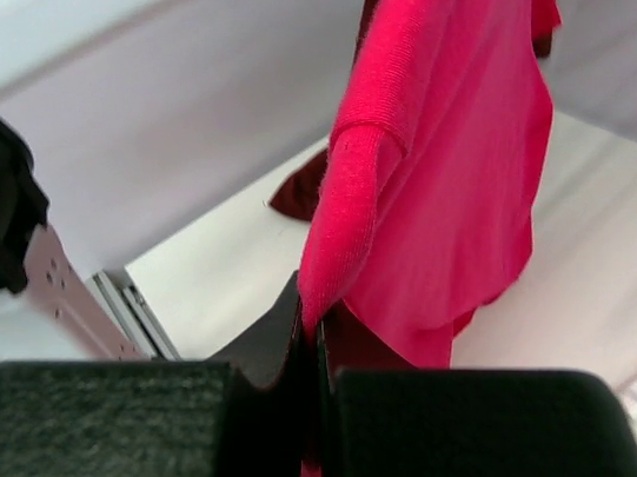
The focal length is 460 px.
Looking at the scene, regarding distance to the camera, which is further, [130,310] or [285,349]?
[130,310]

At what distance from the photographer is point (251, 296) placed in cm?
62.8

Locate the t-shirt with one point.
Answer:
(442, 154)

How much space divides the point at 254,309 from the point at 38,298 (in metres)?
0.37

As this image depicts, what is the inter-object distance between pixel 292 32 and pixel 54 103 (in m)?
0.35

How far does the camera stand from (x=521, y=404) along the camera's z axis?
1.31 inches

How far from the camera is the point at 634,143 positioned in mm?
686

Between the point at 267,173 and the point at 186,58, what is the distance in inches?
9.31

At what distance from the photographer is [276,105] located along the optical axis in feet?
2.46

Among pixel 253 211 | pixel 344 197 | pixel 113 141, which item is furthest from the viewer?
pixel 253 211

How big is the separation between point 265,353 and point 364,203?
4.3 centimetres

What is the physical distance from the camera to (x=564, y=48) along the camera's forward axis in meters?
0.71

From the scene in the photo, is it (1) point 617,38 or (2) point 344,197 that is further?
(1) point 617,38

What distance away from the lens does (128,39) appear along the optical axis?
55.2 centimetres

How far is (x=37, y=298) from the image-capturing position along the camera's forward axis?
260 millimetres

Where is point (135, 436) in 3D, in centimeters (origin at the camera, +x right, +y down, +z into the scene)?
(-1.3, 1.4, 3.2)

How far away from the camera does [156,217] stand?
71.6cm

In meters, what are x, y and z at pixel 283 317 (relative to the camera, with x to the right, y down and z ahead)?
(-0.008, 0.018, 0.108)
